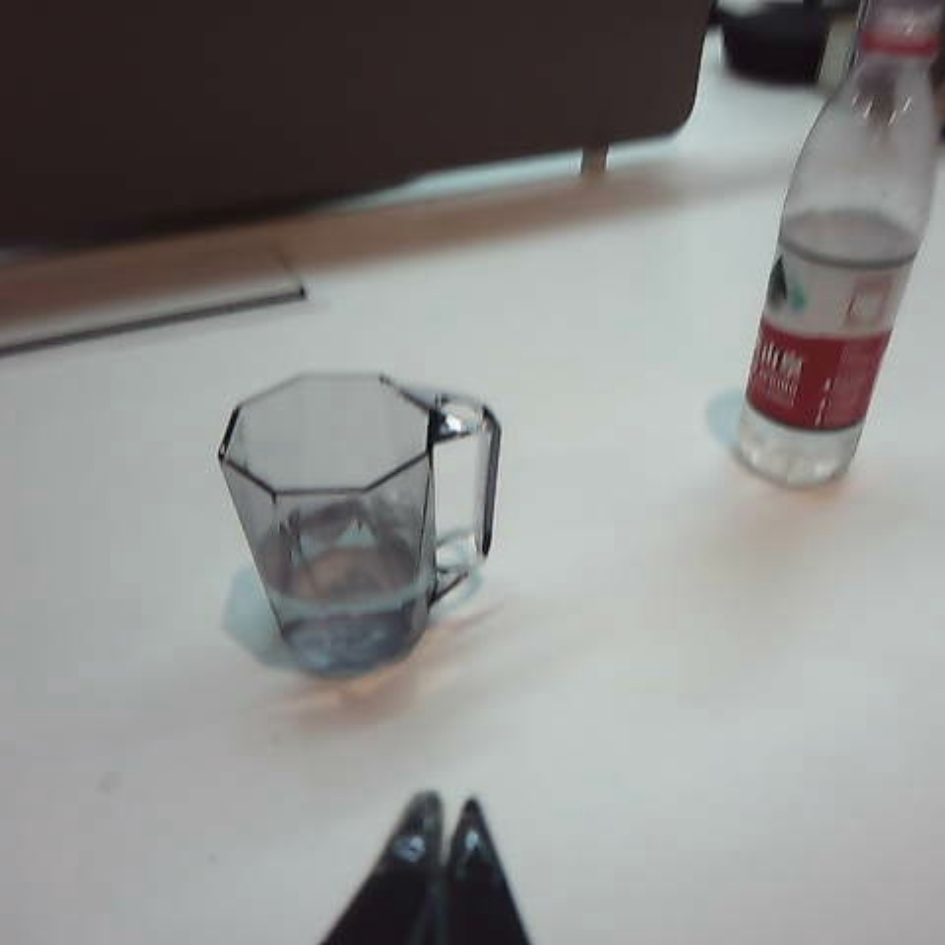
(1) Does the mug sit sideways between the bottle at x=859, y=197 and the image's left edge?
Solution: yes
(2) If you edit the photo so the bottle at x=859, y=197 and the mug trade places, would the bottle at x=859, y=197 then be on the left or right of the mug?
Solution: left
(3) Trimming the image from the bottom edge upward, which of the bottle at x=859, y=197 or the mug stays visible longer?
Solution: the bottle
